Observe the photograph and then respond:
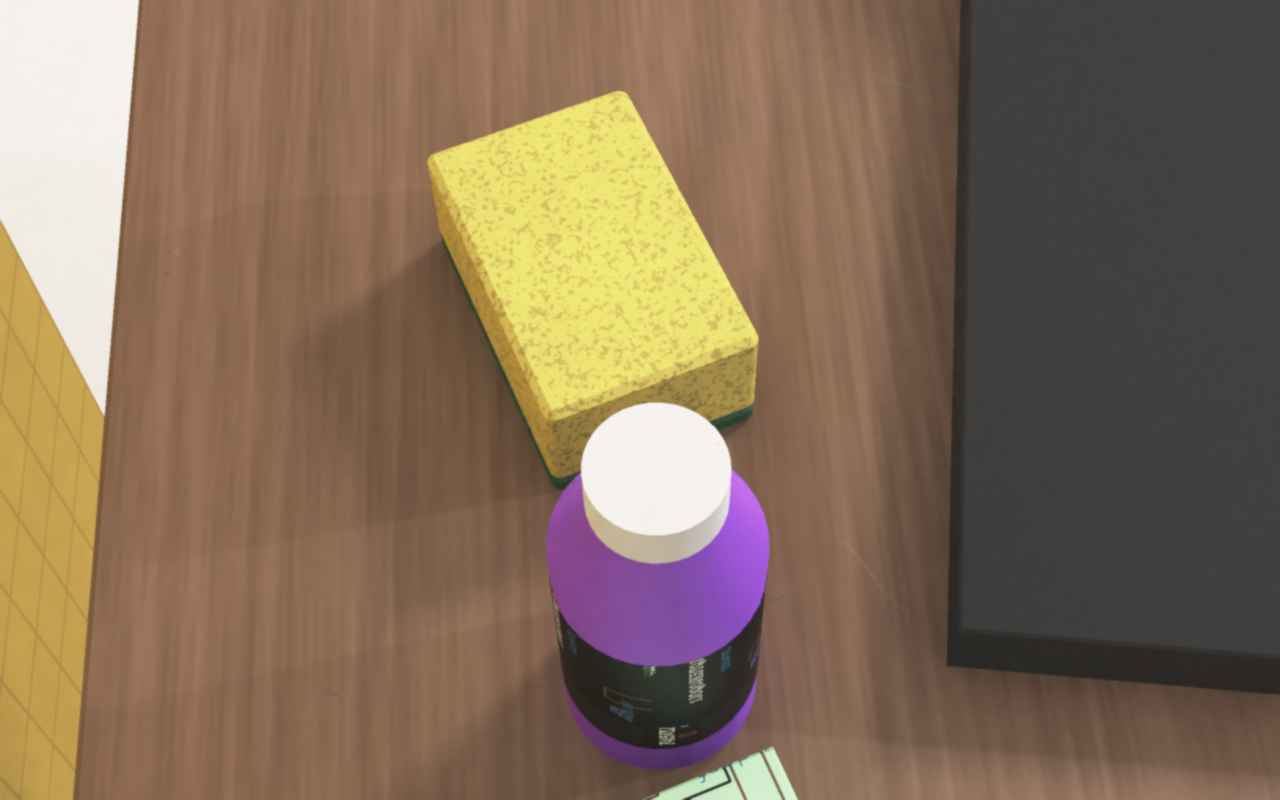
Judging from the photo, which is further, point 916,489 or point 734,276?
point 734,276

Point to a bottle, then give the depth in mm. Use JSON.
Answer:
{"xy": [658, 589], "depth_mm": 391}

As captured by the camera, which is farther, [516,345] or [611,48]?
[611,48]

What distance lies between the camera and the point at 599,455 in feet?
1.256

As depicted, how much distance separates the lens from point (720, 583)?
39.6 cm

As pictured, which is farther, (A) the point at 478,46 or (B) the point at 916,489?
(A) the point at 478,46

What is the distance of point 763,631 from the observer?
0.484 metres

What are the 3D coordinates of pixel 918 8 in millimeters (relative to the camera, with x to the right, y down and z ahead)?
(86, -121, 587)

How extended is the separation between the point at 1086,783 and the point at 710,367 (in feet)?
0.451

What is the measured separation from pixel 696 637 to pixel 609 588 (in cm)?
2.2

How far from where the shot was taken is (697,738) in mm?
452

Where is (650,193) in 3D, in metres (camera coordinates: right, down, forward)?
(0.003, -0.055, 0.504)

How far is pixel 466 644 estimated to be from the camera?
0.484 metres

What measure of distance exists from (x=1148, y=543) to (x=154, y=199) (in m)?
0.296

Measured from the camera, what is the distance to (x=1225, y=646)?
0.455 meters

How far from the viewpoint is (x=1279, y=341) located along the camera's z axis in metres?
0.497

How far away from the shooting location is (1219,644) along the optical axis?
0.455 meters

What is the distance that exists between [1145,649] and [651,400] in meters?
0.135
